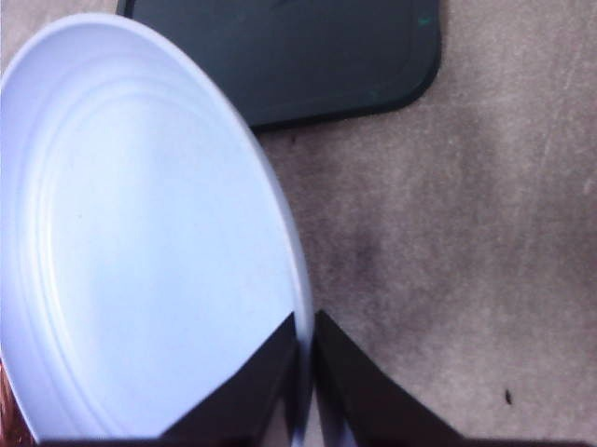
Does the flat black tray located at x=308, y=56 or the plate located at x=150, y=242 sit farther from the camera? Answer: the flat black tray
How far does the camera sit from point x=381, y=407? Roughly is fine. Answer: 3 inches
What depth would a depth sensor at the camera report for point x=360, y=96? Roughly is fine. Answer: 9 inches
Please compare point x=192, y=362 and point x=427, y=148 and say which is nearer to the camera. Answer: point x=192, y=362
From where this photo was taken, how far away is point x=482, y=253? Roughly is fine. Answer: 7 inches
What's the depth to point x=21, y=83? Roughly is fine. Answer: 7 inches
